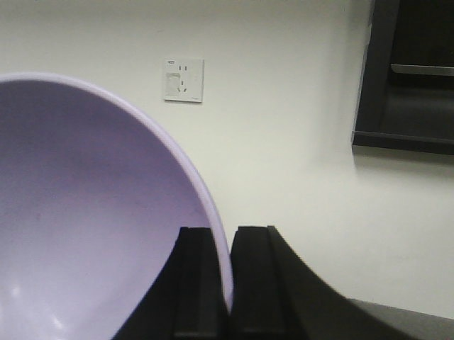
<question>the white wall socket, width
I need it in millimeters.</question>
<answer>~85 mm</answer>
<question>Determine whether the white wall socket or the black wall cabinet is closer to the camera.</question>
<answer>the black wall cabinet</answer>
